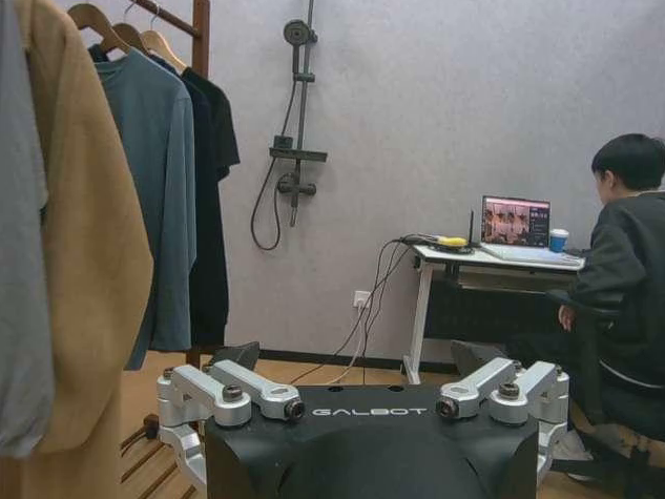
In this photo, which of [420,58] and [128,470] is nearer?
[128,470]

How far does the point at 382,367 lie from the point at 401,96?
1401 mm

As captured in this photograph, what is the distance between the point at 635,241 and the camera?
1193mm

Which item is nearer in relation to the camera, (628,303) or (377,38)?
(628,303)

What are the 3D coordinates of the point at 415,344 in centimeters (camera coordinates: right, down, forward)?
(39.4, 44.9, 195.5)

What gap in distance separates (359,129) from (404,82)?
31.0 centimetres

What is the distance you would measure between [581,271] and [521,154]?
1.027 meters

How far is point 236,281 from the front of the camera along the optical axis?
2.147 metres

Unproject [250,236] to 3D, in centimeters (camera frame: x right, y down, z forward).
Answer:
(-41.8, -6.4, 211.8)

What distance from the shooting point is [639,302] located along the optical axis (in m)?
1.190

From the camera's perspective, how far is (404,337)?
2.210 meters

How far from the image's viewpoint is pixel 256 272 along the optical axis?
214.9 centimetres

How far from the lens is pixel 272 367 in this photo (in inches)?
84.79

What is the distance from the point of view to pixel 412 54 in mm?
1979

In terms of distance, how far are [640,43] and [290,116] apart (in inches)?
67.70

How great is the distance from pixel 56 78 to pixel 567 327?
1.591m

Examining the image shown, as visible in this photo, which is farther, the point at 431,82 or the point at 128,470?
the point at 431,82

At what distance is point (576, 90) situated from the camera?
201.4cm

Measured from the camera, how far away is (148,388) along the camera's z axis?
1.836 metres

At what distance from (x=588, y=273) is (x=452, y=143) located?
1.059 metres

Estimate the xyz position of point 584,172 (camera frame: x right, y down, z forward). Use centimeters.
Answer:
(127.1, -38.7, 206.8)
